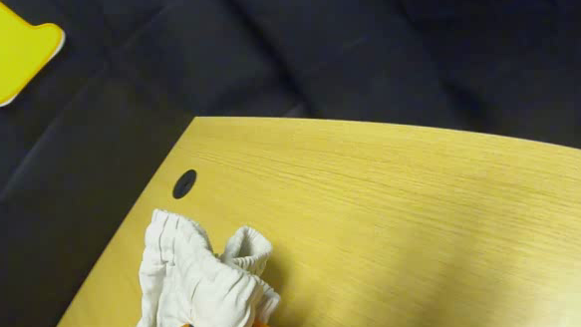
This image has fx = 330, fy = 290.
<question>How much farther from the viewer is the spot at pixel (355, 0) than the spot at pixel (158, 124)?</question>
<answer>8.5 centimetres</answer>
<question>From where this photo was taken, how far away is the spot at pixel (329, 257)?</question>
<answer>21.1 centimetres</answer>
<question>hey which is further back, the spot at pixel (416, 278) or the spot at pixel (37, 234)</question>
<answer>the spot at pixel (37, 234)</answer>
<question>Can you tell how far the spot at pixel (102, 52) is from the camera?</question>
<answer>43.4 centimetres</answer>
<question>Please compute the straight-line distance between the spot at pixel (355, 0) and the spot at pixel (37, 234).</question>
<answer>80.8 centimetres</answer>
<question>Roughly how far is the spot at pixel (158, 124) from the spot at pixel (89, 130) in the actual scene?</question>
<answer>12.6 centimetres</answer>
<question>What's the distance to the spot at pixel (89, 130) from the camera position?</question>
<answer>44.0 centimetres</answer>
